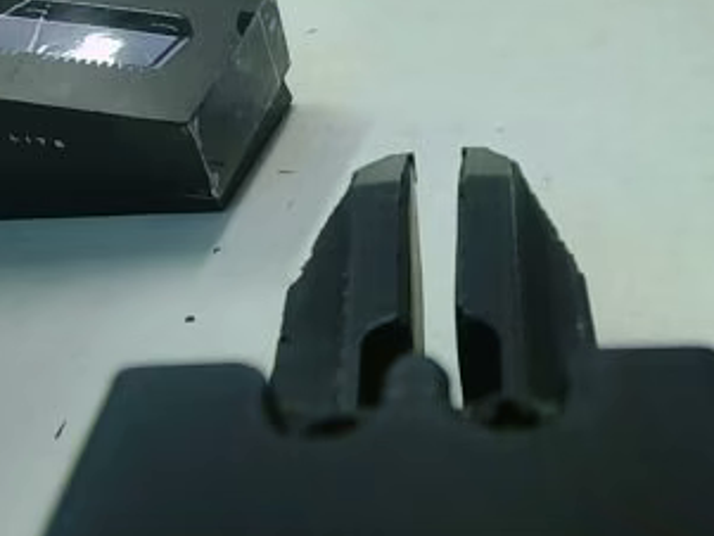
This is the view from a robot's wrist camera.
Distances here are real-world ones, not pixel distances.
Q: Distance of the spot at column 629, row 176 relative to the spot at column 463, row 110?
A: ~52 millimeters
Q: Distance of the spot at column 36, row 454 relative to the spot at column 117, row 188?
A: ~70 millimeters
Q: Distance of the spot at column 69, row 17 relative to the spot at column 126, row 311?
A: ~80 millimeters
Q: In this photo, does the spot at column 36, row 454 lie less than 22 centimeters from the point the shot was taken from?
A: Yes
